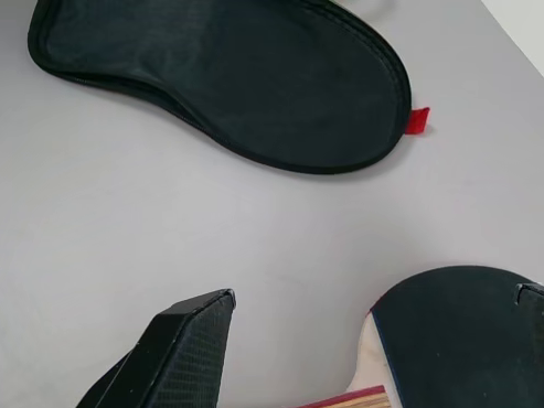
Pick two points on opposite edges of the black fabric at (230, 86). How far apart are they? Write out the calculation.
Physical size ≈ 23.0 cm
Edge pixels: (97, 86), (408, 86)
Apparent size = 408 - 97 = 311 px
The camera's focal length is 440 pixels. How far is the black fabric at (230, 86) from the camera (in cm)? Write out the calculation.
Distance = focal length * physical size / apparent size = 440 * 23.0 / 311 = 32.5 cm
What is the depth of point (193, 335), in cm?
7.8
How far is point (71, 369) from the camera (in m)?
0.213
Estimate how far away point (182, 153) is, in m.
0.281
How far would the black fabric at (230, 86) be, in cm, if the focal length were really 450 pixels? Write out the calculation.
Distance = focal length * physical size / apparent size = 450 * 23.0 / 311 = 33.3 cm
